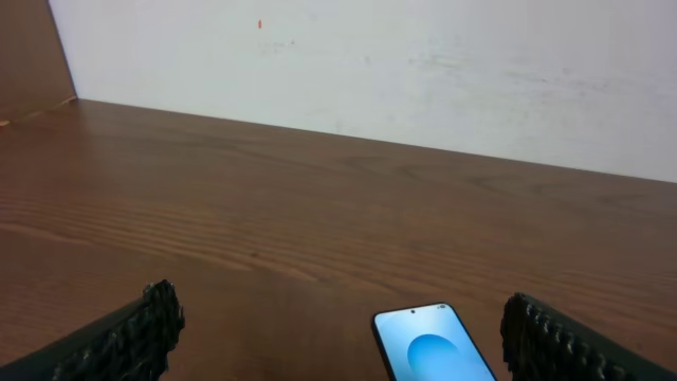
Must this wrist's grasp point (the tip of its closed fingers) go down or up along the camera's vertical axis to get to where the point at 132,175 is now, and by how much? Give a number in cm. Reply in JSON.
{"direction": "up", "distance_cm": 5.4}

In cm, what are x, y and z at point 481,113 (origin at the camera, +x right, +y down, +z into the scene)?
(23.5, -12.9, 57.5)

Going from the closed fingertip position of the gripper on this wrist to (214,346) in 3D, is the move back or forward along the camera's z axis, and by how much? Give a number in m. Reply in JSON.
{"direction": "forward", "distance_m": 0.160}

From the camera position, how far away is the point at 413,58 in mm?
543

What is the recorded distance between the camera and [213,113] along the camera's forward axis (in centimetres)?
62.6

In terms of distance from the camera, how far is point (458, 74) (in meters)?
0.548

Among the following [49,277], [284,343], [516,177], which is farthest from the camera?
[516,177]

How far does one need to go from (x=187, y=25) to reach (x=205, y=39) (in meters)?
0.034

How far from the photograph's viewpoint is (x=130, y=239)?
1.113 ft

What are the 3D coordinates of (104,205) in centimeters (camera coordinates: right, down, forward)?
(-26.5, 1.7, 38.0)

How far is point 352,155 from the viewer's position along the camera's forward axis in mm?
557

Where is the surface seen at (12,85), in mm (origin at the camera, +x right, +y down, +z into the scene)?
(-510, -164, 528)

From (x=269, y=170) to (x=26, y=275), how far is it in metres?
0.276

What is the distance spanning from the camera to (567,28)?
0.499 m

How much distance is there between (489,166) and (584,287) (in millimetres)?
262

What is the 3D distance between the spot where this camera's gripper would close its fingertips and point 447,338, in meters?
0.213

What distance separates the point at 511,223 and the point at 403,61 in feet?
0.969

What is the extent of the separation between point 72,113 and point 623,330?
2.649ft

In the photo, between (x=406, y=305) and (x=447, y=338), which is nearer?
(x=447, y=338)

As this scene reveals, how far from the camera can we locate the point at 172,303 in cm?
9.9

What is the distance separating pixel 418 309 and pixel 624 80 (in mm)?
518

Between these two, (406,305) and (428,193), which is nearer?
(406,305)

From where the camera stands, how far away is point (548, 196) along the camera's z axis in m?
0.508

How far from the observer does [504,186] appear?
0.519 meters

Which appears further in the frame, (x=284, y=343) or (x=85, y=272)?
(x=85, y=272)

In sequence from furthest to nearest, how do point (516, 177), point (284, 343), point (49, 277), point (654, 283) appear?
point (516, 177) > point (654, 283) > point (49, 277) > point (284, 343)

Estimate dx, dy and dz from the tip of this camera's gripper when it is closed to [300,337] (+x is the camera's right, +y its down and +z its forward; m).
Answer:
(-0.031, 0.081, 0.174)
